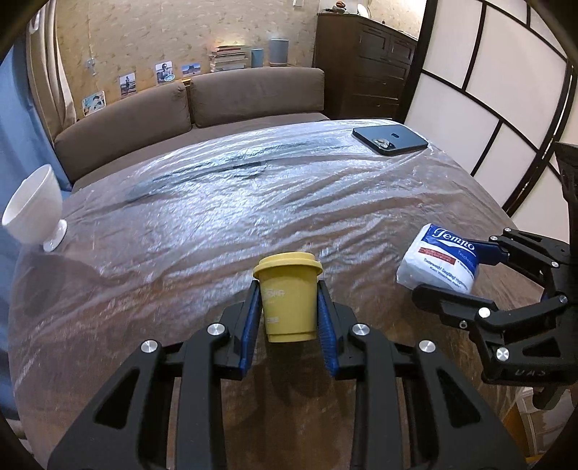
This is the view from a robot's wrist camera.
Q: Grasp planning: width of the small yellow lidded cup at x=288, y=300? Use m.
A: 0.027 metres
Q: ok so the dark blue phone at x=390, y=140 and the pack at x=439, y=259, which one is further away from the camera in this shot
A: The dark blue phone
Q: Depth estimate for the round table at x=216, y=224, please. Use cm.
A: 16.6 centimetres
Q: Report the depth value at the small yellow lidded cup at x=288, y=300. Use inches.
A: 3.9 inches
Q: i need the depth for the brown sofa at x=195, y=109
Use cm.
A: 110.1 centimetres
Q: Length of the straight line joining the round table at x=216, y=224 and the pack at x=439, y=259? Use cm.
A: 15.5 centimetres
